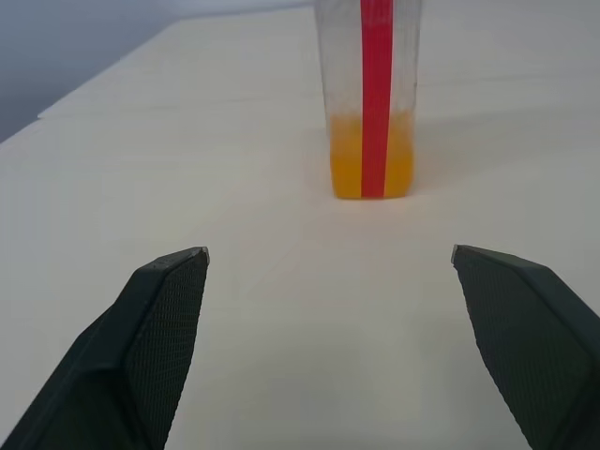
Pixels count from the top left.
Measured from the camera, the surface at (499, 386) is 3.1 inches away.
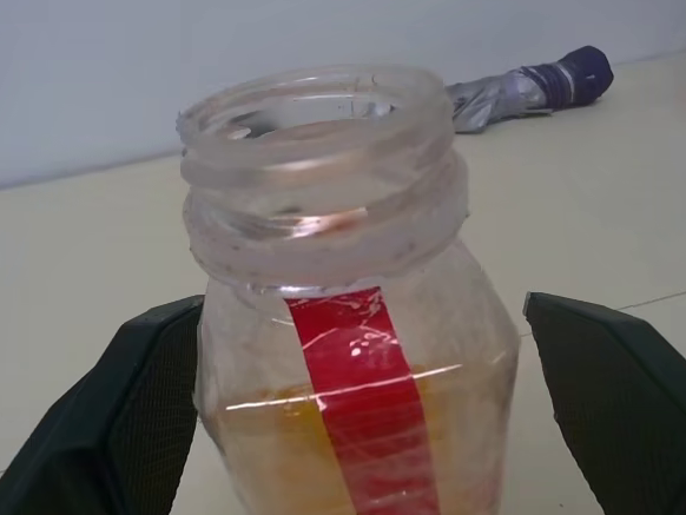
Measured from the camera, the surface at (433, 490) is 3.3 inches away.
